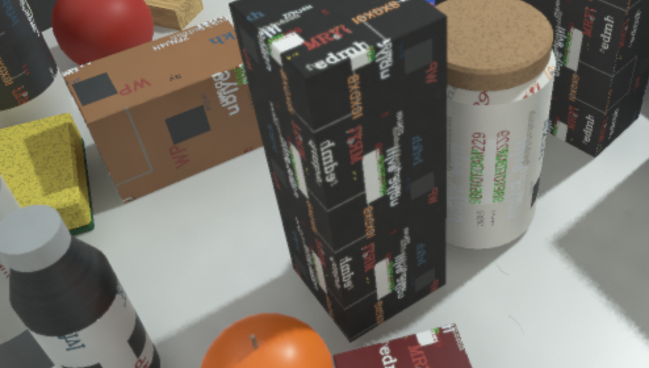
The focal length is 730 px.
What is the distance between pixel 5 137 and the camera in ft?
1.854

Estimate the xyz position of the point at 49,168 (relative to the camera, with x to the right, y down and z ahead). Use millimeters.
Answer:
(-189, -10, 536)

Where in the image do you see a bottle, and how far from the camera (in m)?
[76, 309], 0.369 m

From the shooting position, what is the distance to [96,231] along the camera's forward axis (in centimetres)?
53.2

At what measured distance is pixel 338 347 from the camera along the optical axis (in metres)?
0.441

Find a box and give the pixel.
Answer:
[352, 134]

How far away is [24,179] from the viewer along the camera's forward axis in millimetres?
531

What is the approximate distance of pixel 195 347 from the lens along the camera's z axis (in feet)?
1.492

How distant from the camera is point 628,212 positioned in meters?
0.485

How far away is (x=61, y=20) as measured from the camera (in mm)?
615

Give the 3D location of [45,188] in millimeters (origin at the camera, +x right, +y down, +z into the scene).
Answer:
(-187, 3, 522)

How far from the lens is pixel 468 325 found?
440 mm
